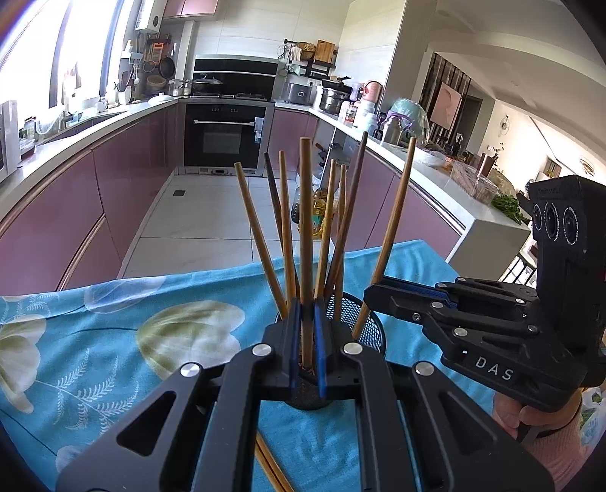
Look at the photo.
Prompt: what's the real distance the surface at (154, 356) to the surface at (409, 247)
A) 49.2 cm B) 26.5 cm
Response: A)

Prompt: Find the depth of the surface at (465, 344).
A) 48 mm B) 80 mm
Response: B)

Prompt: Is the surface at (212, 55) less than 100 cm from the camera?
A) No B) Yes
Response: A)

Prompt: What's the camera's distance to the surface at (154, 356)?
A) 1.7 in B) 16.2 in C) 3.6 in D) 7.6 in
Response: D)

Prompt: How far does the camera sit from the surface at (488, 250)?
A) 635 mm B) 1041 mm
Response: A)

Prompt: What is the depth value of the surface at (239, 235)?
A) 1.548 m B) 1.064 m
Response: A)

